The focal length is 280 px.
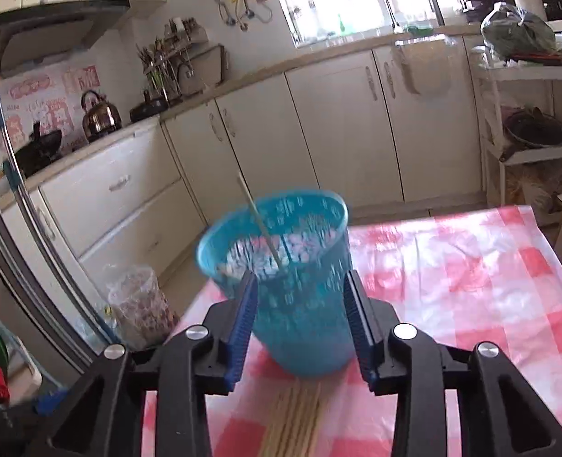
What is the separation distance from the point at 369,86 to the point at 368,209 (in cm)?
56.2

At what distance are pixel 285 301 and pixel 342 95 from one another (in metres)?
1.026

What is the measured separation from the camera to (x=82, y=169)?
3.113 feet

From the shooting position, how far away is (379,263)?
1.263ft

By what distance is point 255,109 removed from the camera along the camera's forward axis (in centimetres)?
117.5

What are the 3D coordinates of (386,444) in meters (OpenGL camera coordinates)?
(0.084, -0.188, -0.175)

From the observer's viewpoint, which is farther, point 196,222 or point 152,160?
point 196,222

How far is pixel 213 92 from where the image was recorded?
118.8 centimetres

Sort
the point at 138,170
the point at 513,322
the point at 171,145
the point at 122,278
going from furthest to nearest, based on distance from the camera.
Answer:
the point at 171,145
the point at 138,170
the point at 122,278
the point at 513,322

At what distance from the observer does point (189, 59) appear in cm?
158.5

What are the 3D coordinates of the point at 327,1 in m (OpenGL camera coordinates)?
(0.249, 1.322, -1.236)

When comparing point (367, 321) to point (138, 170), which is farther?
point (138, 170)

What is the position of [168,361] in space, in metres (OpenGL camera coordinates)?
(-0.032, -0.037, -0.067)

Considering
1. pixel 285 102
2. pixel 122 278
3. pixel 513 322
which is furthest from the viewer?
pixel 285 102

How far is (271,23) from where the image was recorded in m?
1.371

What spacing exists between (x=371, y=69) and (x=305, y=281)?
1.017 metres

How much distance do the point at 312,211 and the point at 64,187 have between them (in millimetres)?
1089

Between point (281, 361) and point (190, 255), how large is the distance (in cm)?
138.0

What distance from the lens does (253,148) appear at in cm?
128.9

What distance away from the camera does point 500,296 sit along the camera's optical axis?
0.245m

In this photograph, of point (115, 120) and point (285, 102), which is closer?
point (285, 102)

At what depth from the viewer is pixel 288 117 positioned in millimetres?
1147

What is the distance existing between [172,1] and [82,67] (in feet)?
2.570
